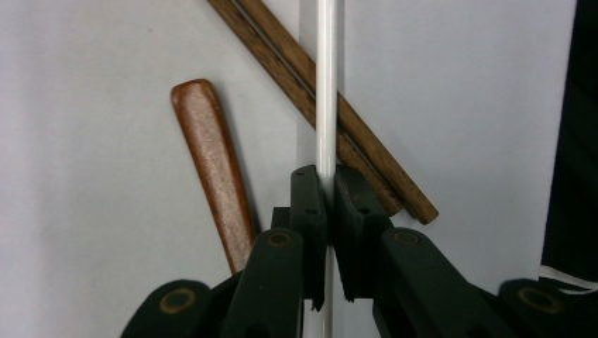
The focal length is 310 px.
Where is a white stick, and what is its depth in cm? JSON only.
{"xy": [325, 57], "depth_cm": 10.0}
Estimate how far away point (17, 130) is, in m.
0.114
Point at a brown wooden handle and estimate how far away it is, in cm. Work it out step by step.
Pixel: (196, 104)
Endpoints: (200, 181), (238, 168)
Size in pixels = sqrt((238 - 200)**2 + (181 - 168)**2) = 40 px
True size ~ 1.4 cm
Distance from the camera = focal length * true size / size in pixels = 310 * 1.4 / 40 = 10.8 cm
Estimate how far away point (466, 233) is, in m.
0.111
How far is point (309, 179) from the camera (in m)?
0.089
